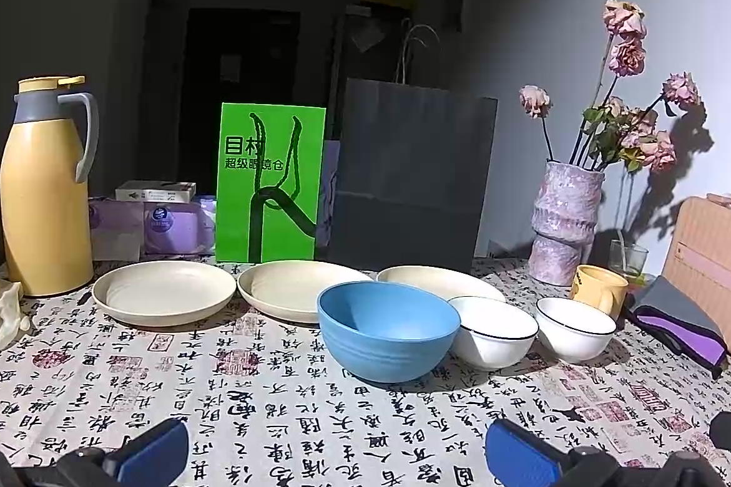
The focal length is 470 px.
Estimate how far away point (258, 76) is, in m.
4.36
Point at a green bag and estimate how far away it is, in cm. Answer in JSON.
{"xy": [271, 181], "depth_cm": 75.5}
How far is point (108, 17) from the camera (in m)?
2.21
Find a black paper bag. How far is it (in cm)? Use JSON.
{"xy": [409, 178], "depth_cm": 76.2}
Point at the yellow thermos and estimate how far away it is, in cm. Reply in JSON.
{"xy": [45, 186], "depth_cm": 53.2}
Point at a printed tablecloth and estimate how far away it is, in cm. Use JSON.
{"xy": [277, 424], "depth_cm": 40.3}
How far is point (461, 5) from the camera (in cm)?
209.4
